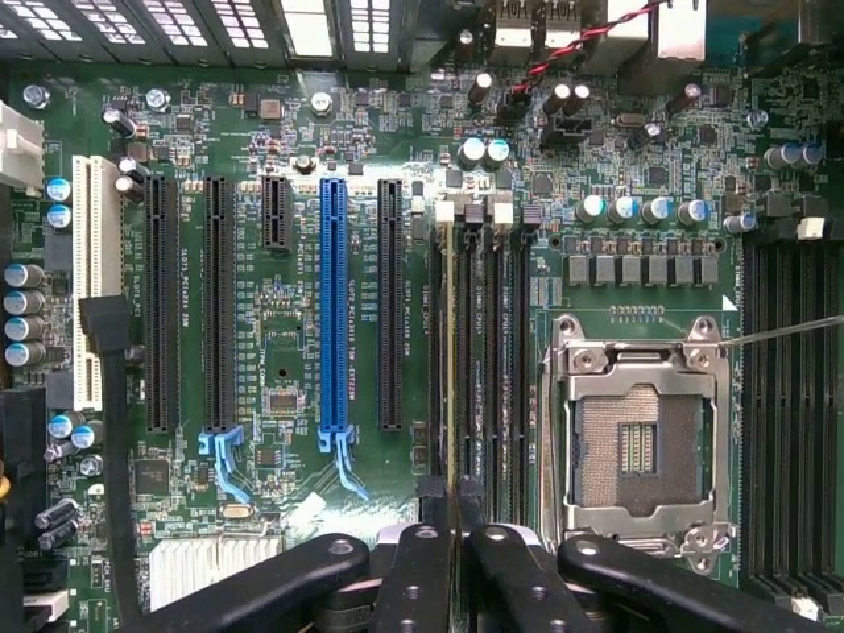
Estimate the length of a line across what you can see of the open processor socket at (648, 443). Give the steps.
Real size ≈ 7.6 cm
Endpoints: (541, 443), (728, 443)
Size in pixels = 728 - 541 = 187 px
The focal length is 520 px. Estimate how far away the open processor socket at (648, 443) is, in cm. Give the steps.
Depth = focal length * real size / size in pixels = 520 * 7.6 / 187 = 21.1 cm
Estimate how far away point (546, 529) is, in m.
0.197
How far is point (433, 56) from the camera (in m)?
0.194
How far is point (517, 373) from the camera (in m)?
0.196
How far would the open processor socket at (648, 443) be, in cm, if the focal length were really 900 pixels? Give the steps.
Depth = focal length * real size / size in pixels = 900 * 7.6 / 187 = 36.6 cm
